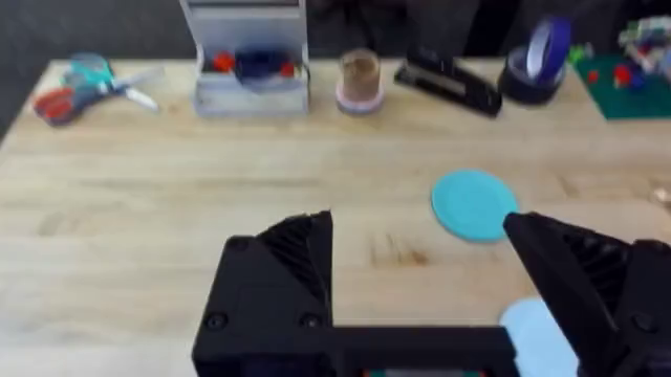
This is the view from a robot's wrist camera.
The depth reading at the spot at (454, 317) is 0.441 meters.
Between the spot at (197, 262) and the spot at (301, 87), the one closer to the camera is the spot at (197, 262).
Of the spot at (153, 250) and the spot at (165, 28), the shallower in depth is the spot at (153, 250).
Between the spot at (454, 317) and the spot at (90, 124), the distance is 0.608 meters.
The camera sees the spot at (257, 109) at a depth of 0.620 meters.
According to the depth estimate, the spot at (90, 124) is 0.609 meters from the camera.
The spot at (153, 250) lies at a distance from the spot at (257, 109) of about 0.271 meters.
